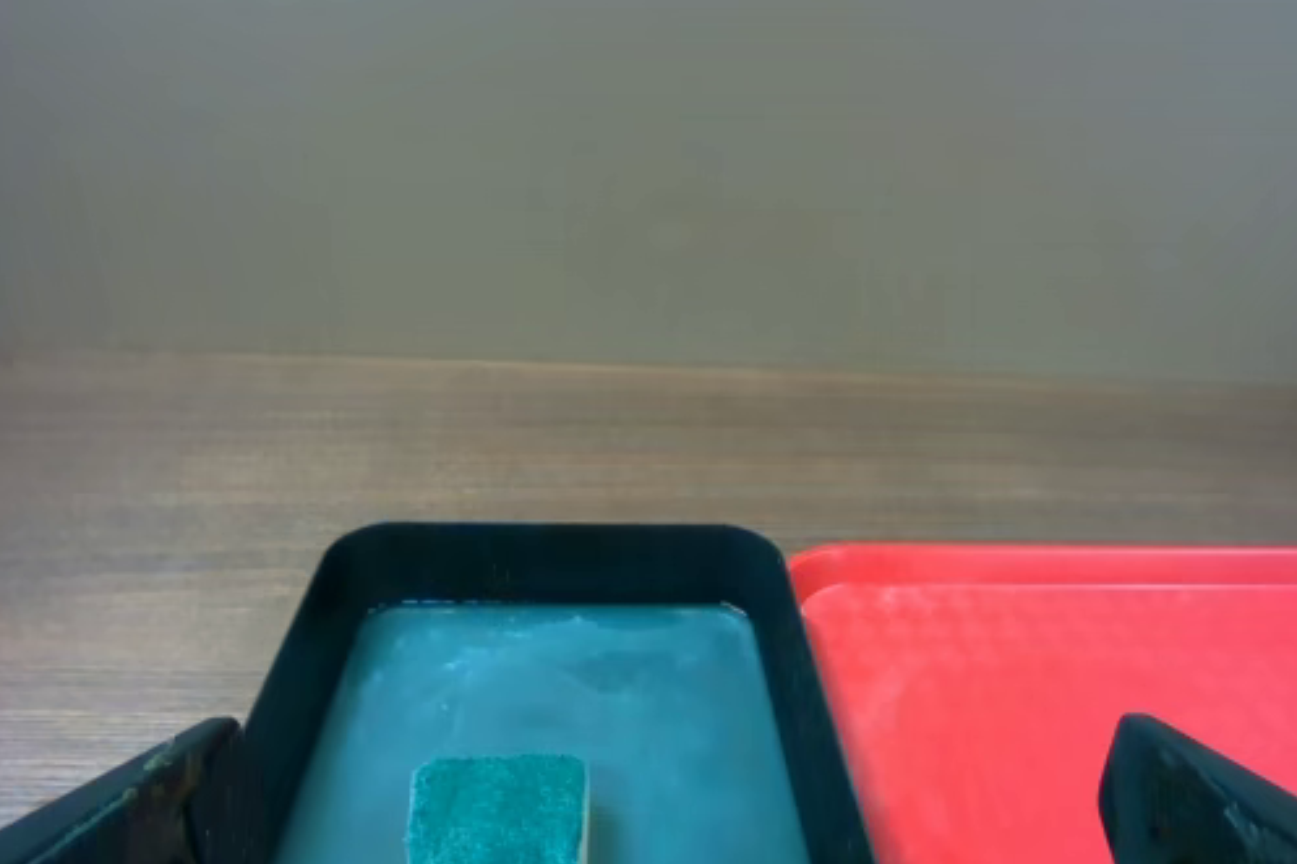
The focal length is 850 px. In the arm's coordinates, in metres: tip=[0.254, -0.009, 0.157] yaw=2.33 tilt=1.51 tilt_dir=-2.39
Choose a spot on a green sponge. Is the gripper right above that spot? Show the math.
Green sponge: pixel (499, 810)
Going straight down, the gripper lands: below the image
Gap right in the image ≈ -0.043 m
Gap up in the image ≈ 0.100 m
Image right, in the arm's axes = (cos(yaw), sin(yaw)) = (cos(2.33), sin(2.33)) = (-0.688, 0.725)
Image up, in the arm's axes = (-sin(yaw), cos(yaw)) = (-0.725, -0.688)
Move = gap right · image right + gap up · image up = -0.043 · (-0.688, 0.725) + 0.100 · (-0.725, -0.688) = (-0.043, -0.100) m
New position = tip + move = (0.254, -0.009) + (-0.043, -0.100) = (0.211, -0.109) m
Length of the move = √((-0.043)² + (-0.100)²) = 0.109 m
Lined up (within 0.02 m)? 0.109 ≥ 0.02, so no
